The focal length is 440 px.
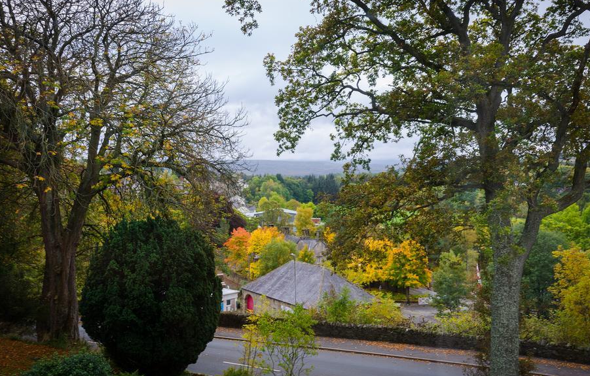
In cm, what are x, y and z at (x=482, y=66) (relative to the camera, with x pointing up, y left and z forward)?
(269, -413, 960)

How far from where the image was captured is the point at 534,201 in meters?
10.3

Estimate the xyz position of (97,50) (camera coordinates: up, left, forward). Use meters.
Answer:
(3.68, 5.27, 11.73)

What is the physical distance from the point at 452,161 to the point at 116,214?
1077 centimetres

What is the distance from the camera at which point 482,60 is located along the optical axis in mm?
9444

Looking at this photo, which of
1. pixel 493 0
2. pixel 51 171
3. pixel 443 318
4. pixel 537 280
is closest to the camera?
pixel 51 171

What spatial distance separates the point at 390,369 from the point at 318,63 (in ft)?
35.4

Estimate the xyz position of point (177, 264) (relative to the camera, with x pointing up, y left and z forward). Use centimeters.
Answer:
(-168, 258, 963)

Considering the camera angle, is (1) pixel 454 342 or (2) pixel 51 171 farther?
(1) pixel 454 342

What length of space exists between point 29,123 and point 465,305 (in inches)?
1156

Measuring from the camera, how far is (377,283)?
161 feet

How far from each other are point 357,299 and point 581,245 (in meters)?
26.9

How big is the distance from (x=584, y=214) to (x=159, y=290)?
53.3 meters

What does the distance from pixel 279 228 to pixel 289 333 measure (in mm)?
52135

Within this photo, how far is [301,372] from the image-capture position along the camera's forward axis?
14.9 m

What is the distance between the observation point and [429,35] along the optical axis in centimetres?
1236

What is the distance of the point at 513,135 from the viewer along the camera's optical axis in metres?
10.2

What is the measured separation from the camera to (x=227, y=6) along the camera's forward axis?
12.3 meters

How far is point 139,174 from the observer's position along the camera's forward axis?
11.5 m

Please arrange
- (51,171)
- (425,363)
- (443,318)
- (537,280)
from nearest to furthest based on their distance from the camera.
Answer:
1. (51,171)
2. (425,363)
3. (443,318)
4. (537,280)

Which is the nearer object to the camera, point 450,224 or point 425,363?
point 450,224

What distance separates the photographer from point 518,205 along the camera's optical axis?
9526 mm

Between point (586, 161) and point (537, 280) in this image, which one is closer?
point (586, 161)
